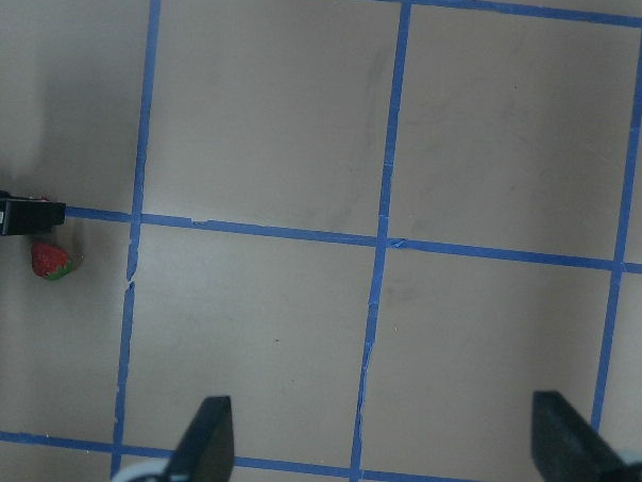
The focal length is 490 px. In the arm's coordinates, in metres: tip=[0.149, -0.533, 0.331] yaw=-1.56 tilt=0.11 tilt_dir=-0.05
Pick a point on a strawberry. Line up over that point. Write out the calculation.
Strawberry: at (50, 261)
Spot straight below the gripper: (356, 289)
Gap right in the picture ≈ -0.286 m
Gap up in the picture ≈ 0.035 m
Picture right, in the arm's axes = (cos(yaw), sin(yaw)) = (cos(-1.56), sin(-1.56)) = (0.011, -1.000)
Picture up, in the arm's axes = (-sin(yaw), cos(yaw)) = (1.000, 0.011)
Move = gap right × picture right + gap up × picture up = -0.286 × (0.011, -1.000) + 0.035 × (1.000, 0.011) = (0.032, 0.286) m
New position = tip + move = (0.149, -0.533) + (0.032, 0.286) = (0.181, -0.247) m
Distance to move = √(0.032² + 0.286²) = 0.288 m
Lined up before the move (within 0.02 m)? 0.288 ≥ 0.02, so no
